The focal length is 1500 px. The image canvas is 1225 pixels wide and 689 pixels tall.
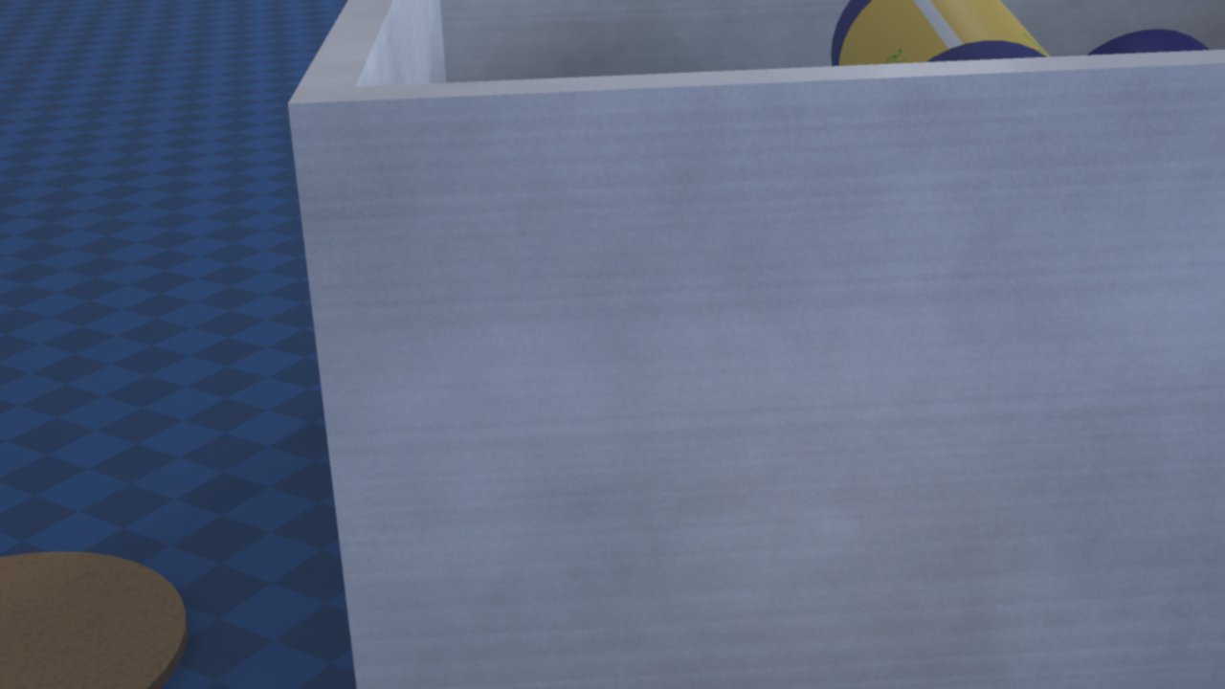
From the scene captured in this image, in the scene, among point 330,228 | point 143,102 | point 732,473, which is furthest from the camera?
point 143,102

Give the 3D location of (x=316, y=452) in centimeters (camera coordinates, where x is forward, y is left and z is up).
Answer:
(52.1, 10.3, -3.7)

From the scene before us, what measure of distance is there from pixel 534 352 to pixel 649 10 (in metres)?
0.29

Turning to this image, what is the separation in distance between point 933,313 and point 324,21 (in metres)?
1.02

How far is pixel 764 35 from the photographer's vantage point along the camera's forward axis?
0.57 metres

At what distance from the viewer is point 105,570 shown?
44.5 centimetres

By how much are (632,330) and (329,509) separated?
0.21m

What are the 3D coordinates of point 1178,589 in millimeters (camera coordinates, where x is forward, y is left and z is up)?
(331, -125, -54)

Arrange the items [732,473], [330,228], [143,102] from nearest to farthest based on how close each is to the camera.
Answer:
[330,228], [732,473], [143,102]

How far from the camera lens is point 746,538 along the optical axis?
0.32 meters

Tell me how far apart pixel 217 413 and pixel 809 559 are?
297mm

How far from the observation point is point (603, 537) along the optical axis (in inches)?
12.52

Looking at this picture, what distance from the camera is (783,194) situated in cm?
29.0

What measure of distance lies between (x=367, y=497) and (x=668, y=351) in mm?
70

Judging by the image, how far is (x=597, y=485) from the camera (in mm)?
313

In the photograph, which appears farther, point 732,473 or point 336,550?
point 336,550

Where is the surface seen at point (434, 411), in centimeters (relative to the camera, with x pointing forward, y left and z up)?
(30.4, 3.6, -1.3)

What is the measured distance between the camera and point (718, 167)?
287 millimetres

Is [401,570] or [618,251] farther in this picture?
[401,570]

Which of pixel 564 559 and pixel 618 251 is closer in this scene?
pixel 618 251

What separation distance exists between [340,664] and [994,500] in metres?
0.18

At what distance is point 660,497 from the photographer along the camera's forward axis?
1.033 feet

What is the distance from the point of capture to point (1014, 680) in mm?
339
